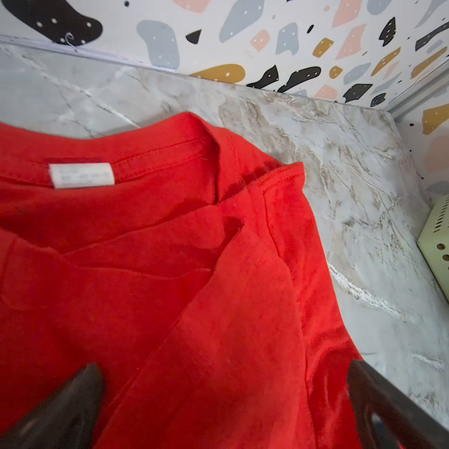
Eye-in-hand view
How far past the fingertips, in the pointing direction, is the neck label?
1. 3.3 centimetres
2. 20.6 centimetres
3. 6.0 centimetres
4. 11.2 centimetres
3. 6.0 centimetres
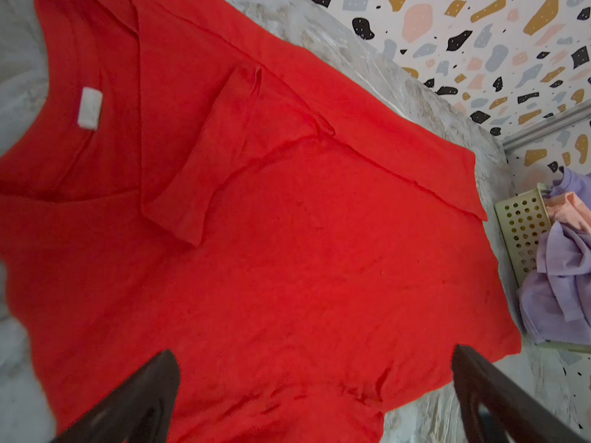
How far past the fingertips, in the pointing direction, is the small white label?
1. 23.3 centimetres
2. 13.8 centimetres
2. 13.8 centimetres
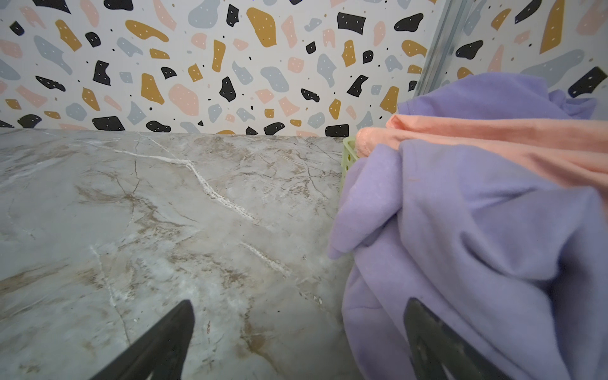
How far past the fingertips, in the pointing direction, is the lavender t-shirt at <461, 230>?
1.3 centimetres
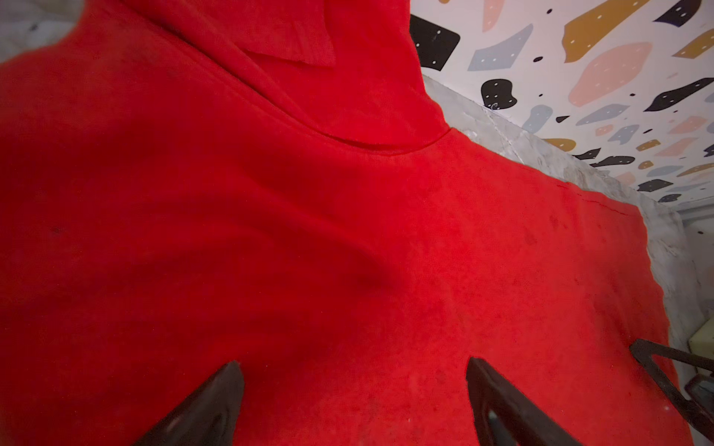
How far past the fingertips, in the pointing direction, is the red t-shirt at <97, 270>?
0.7 centimetres
